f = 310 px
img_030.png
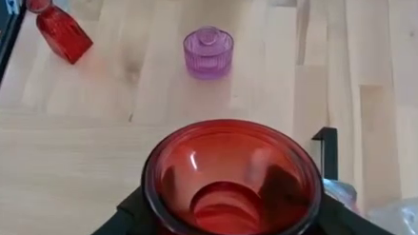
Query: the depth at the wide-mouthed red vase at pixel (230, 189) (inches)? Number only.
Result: 4.2
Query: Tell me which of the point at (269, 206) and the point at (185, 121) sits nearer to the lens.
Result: point at (269, 206)
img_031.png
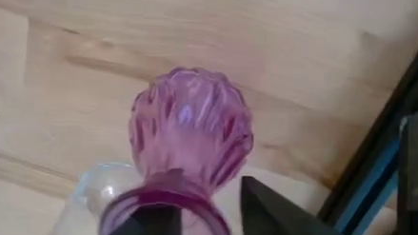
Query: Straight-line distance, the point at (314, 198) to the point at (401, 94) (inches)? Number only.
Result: 3.2
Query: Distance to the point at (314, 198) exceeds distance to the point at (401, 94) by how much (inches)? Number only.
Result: 1.3
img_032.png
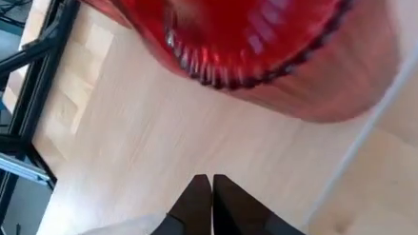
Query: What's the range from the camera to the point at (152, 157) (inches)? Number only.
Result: 8.7
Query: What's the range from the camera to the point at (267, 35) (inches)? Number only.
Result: 2.8
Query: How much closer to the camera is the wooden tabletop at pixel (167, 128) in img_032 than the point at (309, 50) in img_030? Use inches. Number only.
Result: 11.5
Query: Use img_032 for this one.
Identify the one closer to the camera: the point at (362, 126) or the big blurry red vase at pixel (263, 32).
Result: big blurry red vase at pixel (263, 32)
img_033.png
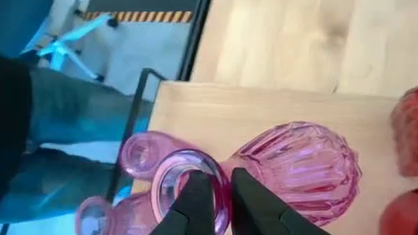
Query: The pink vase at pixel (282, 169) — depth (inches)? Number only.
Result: 5.7
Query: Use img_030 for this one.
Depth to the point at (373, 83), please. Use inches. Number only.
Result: 19.0
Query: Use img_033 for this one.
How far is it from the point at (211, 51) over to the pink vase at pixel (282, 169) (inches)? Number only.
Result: 17.5
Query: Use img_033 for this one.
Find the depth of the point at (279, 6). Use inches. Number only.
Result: 20.9
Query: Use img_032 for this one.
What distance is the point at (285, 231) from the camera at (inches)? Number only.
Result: 2.6
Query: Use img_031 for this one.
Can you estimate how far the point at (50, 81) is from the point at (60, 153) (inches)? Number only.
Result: 2.0
